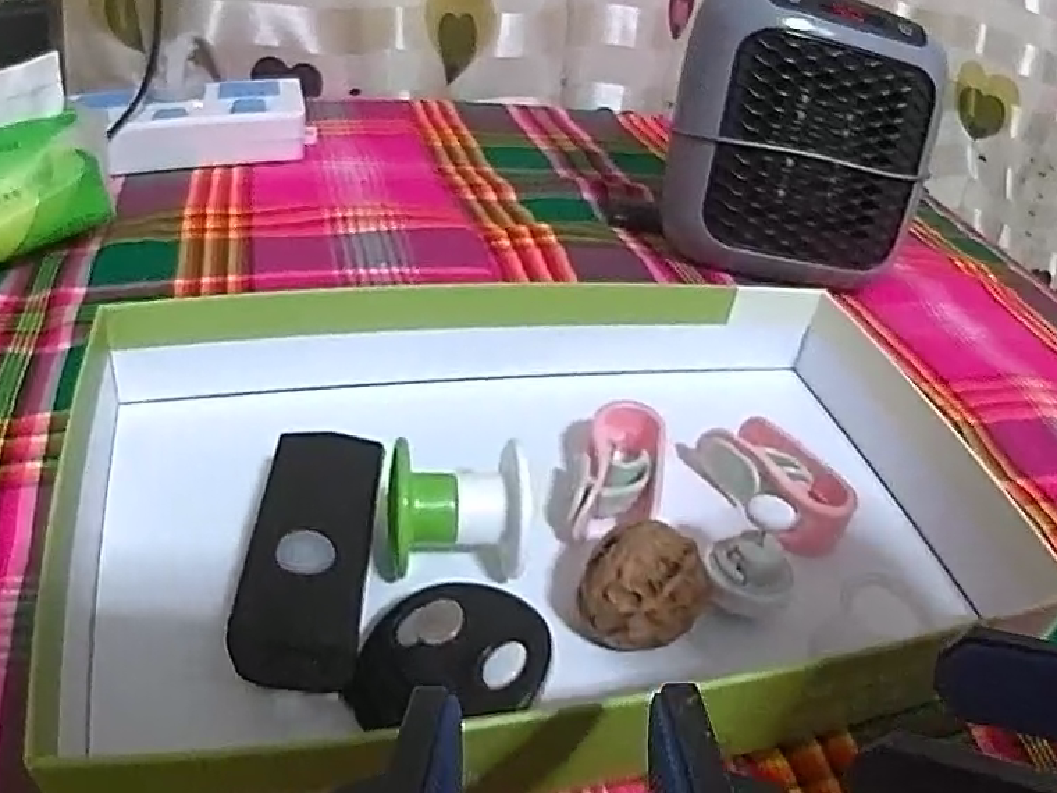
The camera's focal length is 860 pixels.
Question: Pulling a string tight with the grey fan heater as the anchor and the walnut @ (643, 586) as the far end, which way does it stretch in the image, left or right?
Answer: Left

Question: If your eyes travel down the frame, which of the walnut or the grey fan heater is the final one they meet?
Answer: The walnut

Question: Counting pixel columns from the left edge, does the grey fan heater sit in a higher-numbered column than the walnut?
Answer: Yes

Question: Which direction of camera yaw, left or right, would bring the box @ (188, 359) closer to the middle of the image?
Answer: Left

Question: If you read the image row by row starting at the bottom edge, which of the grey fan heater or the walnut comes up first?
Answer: The walnut

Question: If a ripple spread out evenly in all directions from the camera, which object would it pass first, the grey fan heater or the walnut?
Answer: The walnut

